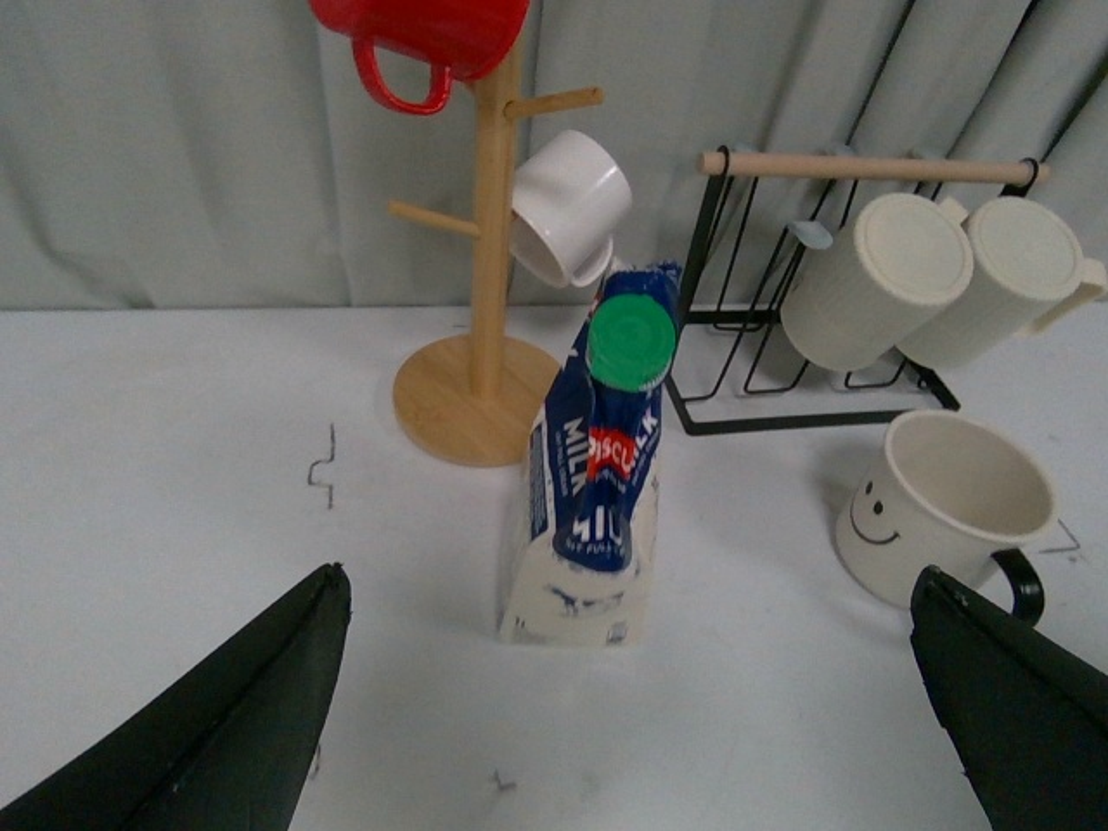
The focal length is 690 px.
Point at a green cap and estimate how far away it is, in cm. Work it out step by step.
Position in the image: (632, 338)
Edge pixels: (631, 295), (631, 390)
Apparent span = 390 - 295 = 95 px
Physical span ≈ 3.3 cm
Distance = focal length · physical span / apparent span = 690 · 3.3 / 95 = 24.0 cm
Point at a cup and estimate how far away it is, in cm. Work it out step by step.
Position in the image: (572, 191)
Edge pixels: (542, 278), (591, 139)
Apparent span = √((591 - 542)² + (278 - 139)²) = 147 px
Physical span ≈ 8.6 cm
Distance = focal length · physical span / apparent span = 690 · 8.6 / 147 = 40.4 cm
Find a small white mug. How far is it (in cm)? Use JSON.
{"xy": [913, 518], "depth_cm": 36.0}
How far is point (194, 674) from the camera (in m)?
0.07
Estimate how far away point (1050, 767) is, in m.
0.08
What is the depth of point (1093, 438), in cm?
54.0
